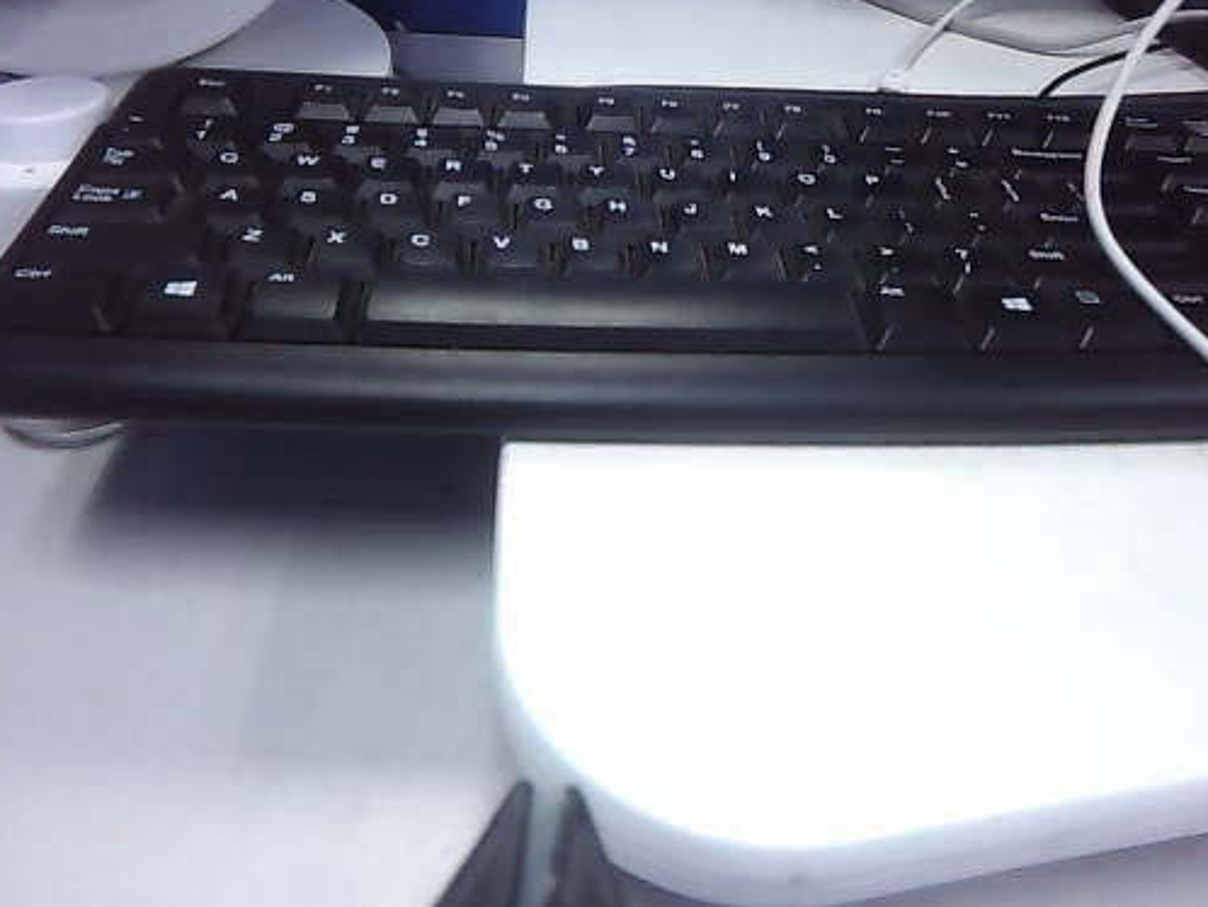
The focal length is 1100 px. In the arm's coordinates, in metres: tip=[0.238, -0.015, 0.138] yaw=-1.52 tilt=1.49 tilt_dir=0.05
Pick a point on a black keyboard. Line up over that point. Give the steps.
Black keyboard: pixel (677, 263)
Spot straight below the gripper: below the image
Gap right in the image ≈ 0.014 m
Gap up in the image ≈ 0.159 m
Image right, in the arm's axes = (cos(yaw), sin(yaw)) = (cos(-1.52), sin(-1.52)) = (0.051, -0.999)
Image up, in the arm's axes = (-sin(yaw), cos(yaw)) = (0.999, 0.051)
Move = gap right × image right + gap up × image up = 0.014 × (0.051, -0.999) + 0.159 × (0.999, 0.051) = (0.160, -0.006) m
Target = tip + move = (0.238, -0.015) + (0.160, -0.006) = (0.398, -0.021) m
Distance to move = √(0.160² + (-0.006)²) = 0.160 m
Already lined up (within 0.02 m)? 0.160 ≥ 0.02, so no
